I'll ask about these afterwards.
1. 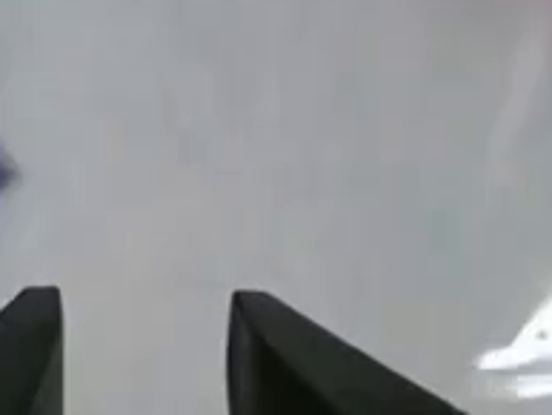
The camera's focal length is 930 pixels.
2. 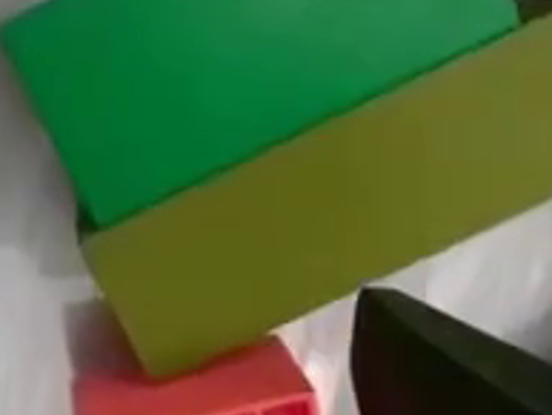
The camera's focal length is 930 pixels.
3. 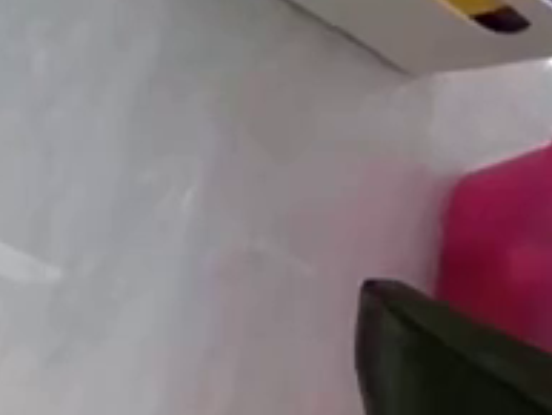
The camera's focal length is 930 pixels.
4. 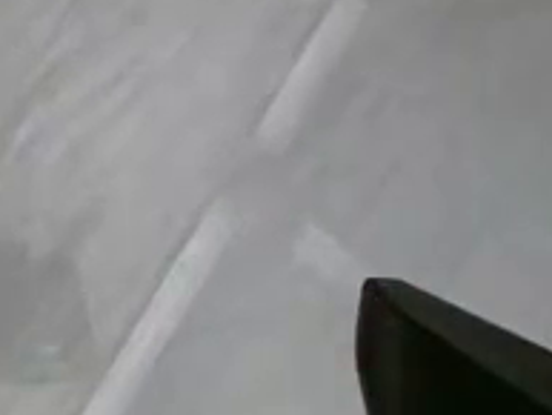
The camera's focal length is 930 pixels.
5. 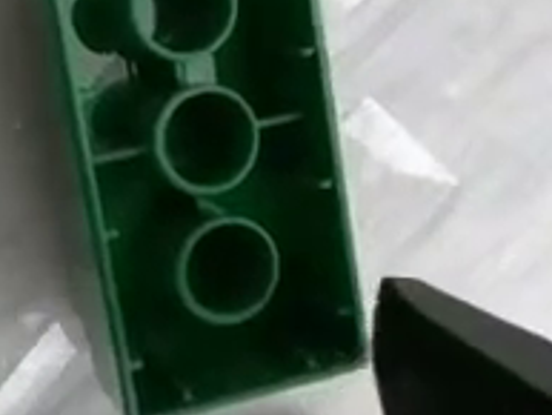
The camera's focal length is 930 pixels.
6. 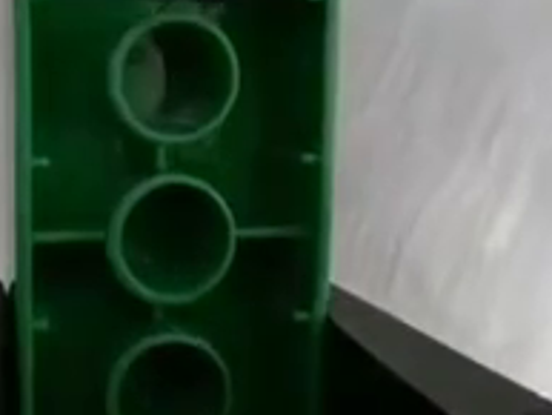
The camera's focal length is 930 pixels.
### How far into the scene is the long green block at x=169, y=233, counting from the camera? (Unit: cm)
9.6 cm

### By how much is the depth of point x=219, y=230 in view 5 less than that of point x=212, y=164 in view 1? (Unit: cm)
16.8 cm

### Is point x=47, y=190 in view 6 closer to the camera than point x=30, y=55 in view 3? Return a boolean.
true

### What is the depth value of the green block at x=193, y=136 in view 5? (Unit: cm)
11.9 cm

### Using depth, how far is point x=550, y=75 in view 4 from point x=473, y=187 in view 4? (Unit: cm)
3.9 cm

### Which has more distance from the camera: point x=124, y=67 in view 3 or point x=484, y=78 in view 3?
point x=484, y=78 in view 3

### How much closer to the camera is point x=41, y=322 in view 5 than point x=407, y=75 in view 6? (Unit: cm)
7.5 cm

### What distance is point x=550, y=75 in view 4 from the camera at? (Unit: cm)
27.3 cm

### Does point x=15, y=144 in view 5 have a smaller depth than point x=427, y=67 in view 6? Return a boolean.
true

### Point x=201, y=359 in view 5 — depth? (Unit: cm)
12.3 cm

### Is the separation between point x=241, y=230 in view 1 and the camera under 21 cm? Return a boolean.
false

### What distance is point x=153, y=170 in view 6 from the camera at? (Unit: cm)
9.3 cm

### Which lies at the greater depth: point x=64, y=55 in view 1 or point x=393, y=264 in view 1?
point x=393, y=264 in view 1

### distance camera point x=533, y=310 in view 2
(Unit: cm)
15.7 cm

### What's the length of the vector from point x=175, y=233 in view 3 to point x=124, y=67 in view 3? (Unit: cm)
6.0 cm

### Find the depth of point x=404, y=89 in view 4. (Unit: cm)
25.4 cm

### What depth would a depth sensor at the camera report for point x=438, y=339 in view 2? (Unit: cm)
9.5 cm

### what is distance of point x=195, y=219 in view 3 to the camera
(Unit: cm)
33.2 cm

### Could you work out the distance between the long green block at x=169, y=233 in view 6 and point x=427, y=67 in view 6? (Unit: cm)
12.0 cm

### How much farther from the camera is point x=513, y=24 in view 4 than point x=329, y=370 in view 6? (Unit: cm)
17.1 cm

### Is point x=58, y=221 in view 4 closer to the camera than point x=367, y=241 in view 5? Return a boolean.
false

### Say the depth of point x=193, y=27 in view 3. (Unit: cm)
34.2 cm

